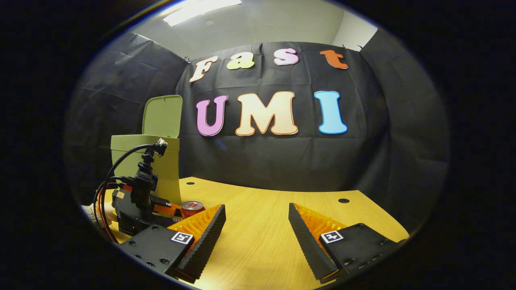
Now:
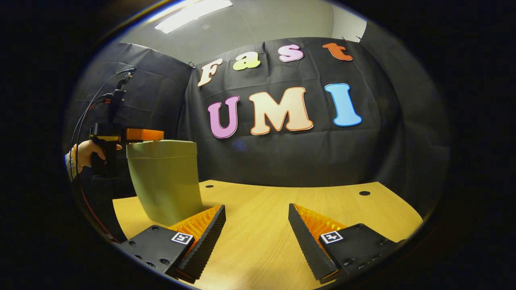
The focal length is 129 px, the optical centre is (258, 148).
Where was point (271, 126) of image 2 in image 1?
[256, 128]
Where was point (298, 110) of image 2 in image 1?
[285, 115]
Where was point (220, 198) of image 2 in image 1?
[201, 196]
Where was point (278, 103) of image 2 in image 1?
[265, 105]
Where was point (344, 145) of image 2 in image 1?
[326, 152]
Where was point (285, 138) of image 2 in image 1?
[269, 141]
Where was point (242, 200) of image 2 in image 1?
[223, 199]
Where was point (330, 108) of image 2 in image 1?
[317, 115]
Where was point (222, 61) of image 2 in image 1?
[217, 59]
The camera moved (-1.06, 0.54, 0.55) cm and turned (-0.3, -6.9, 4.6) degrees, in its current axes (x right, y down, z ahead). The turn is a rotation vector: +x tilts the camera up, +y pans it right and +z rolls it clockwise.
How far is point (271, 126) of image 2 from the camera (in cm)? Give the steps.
In image 1: (256, 128)
Lens distortion: small
With the camera's turn undone = (256, 128) rotated by (0.3, 6.9, -4.6) degrees = (270, 127)
Disparity in x = 270 - 271 = -1 px, too small to triangulate
Depth by eye: about 77.8 cm
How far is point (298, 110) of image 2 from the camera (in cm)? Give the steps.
In image 1: (285, 115)
Lens distortion: too large to triangulate
Depth by eye: about 70.8 cm
